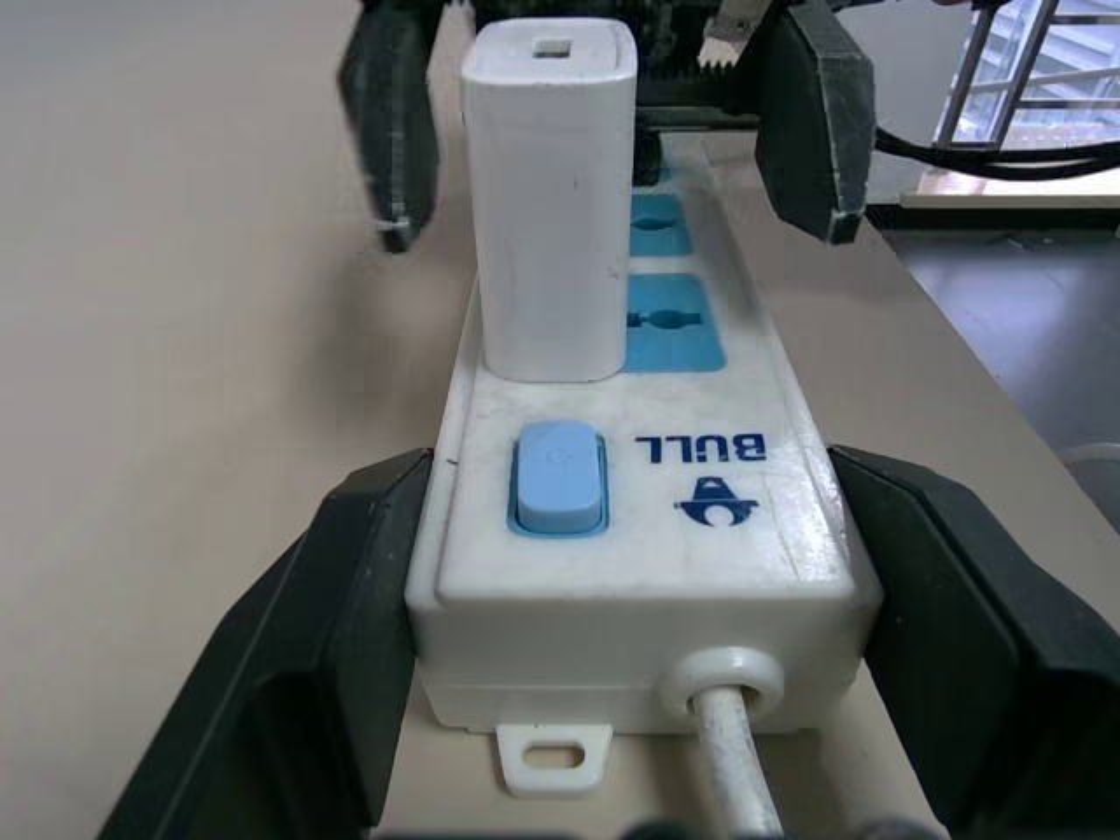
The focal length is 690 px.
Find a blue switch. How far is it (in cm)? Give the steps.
Location: (555, 476)
Edges: (511, 478), (606, 478)
Apparent size = 606 − 511 = 95 px
Physical size ≈ 1.2 cm
Distance from the camera = focal length × physical size / apparent size = 690 × 1.2 / 95 = 8.7 cm
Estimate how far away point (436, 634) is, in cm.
8.3
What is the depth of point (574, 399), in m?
0.107
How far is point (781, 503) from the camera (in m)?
0.090
